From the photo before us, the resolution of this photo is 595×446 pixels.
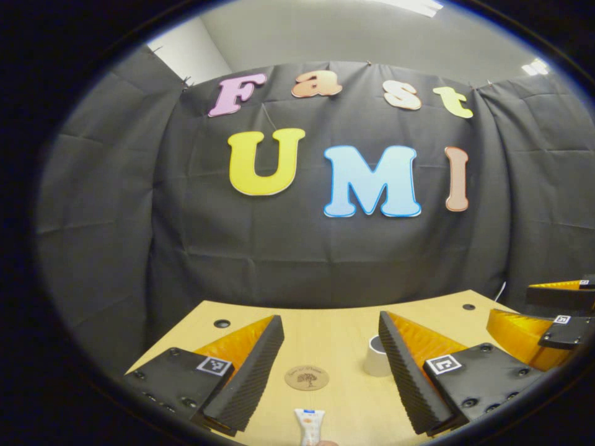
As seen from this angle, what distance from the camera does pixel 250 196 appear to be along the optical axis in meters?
0.835

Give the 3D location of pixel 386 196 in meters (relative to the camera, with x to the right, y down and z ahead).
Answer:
(0.369, -0.132, 0.765)

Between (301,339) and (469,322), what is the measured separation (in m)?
0.571

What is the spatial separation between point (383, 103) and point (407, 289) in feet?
3.377

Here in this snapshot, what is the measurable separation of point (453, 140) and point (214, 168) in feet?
3.926

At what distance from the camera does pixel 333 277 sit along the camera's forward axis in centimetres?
80.5

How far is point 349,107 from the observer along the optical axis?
76.2 centimetres

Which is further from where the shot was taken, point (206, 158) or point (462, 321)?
point (206, 158)

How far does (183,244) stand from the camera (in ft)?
2.917

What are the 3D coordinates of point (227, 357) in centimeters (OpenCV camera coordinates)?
(-4.1, 7.8, 7.6)

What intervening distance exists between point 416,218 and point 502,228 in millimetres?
645

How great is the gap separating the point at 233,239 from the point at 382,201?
66.7 cm

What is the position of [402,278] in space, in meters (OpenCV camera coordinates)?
(0.463, 0.286, 0.767)

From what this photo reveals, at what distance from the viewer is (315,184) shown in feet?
2.627

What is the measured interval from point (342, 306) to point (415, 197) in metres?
0.646

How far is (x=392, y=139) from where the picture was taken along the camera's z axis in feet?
2.441

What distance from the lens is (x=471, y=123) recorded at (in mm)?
661

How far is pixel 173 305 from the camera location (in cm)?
92.4

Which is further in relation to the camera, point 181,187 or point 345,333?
point 181,187

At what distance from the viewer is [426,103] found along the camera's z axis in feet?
2.305

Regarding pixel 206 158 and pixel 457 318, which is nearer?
pixel 457 318
